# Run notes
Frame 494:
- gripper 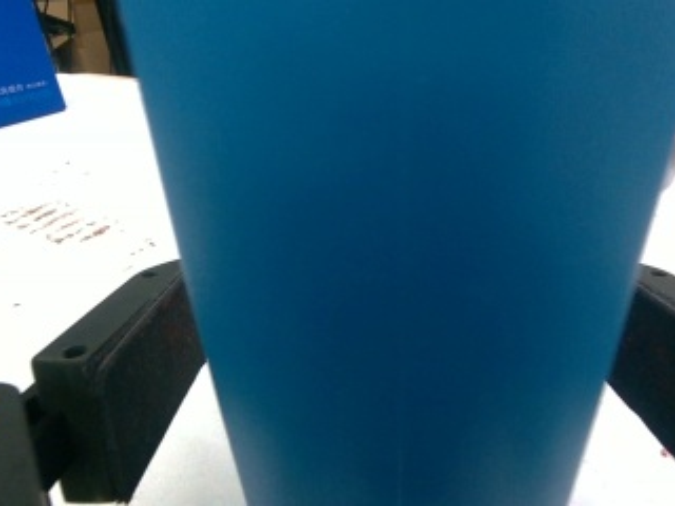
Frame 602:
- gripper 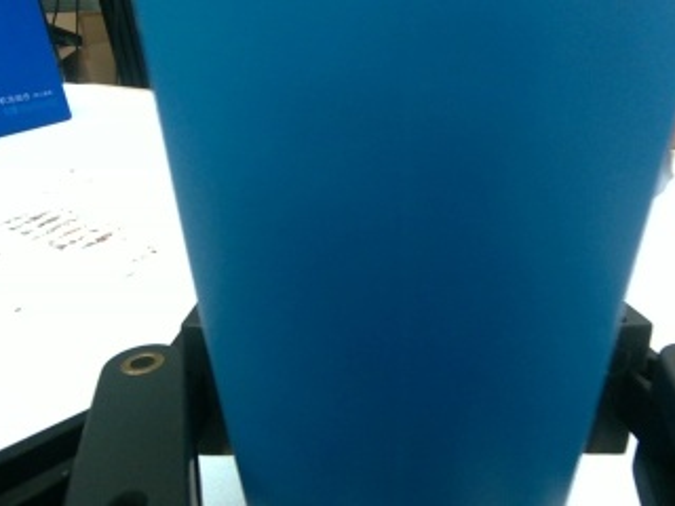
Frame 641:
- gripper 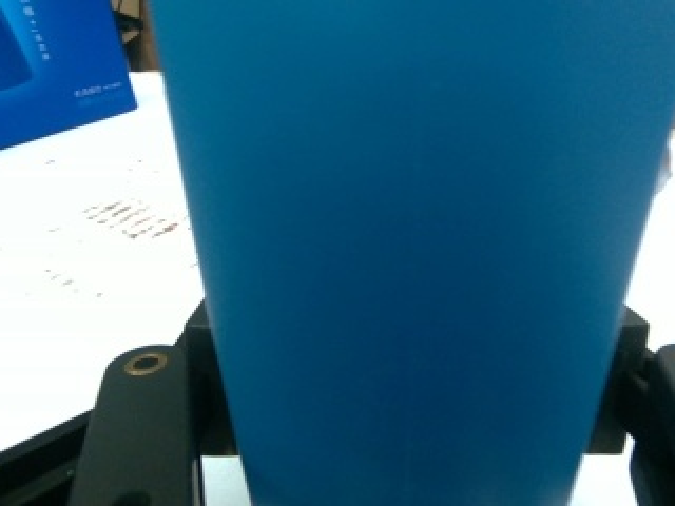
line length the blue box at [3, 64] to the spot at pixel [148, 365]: 16.8 in
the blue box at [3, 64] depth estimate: 15.1 in
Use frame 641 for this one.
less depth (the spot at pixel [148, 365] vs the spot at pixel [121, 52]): The spot at pixel [148, 365]
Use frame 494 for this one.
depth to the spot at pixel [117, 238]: 8.9 in
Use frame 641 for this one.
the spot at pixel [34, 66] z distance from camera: 15.8 in
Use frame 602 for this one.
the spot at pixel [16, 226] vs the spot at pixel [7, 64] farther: The spot at pixel [7, 64]
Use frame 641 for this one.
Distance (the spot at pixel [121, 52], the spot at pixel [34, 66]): 3.3 in
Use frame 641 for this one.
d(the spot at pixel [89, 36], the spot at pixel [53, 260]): 11.6 in
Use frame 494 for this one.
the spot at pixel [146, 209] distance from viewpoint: 9.9 in
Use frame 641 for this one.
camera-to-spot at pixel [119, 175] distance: 12.8 in
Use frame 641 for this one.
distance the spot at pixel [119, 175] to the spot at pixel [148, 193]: 1.8 in
